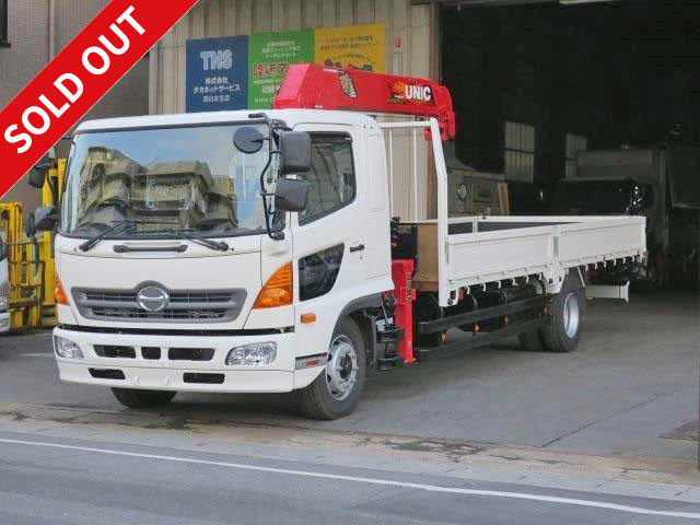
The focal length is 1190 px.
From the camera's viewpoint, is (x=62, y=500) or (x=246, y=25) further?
(x=246, y=25)

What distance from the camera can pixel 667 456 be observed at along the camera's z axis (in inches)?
368

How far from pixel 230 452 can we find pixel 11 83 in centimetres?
1731

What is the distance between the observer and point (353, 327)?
1100 cm

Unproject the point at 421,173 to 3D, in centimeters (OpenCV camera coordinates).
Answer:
(116, -145, 1933)

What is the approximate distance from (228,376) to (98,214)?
1865 millimetres

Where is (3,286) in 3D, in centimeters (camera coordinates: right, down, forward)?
(-460, 31, 1584)

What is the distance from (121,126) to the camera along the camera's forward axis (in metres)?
10.6

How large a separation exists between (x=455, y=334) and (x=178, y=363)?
5155mm

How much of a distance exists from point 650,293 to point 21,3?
1517 cm

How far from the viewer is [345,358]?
35.7ft

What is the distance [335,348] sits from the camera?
1070 cm

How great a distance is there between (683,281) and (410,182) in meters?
13.7

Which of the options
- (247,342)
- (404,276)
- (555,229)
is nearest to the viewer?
(247,342)

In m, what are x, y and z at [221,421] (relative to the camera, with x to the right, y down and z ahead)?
(-1.21, 1.49, 11.18)

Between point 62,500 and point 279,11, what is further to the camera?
point 279,11

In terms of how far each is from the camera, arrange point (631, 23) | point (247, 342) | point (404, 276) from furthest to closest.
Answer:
point (631, 23)
point (404, 276)
point (247, 342)

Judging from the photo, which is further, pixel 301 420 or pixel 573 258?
pixel 573 258

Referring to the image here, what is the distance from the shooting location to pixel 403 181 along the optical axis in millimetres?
18203

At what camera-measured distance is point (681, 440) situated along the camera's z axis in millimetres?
9875

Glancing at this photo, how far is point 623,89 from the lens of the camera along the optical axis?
38.2 meters

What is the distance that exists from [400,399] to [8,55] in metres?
15.9

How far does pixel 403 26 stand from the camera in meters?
20.2
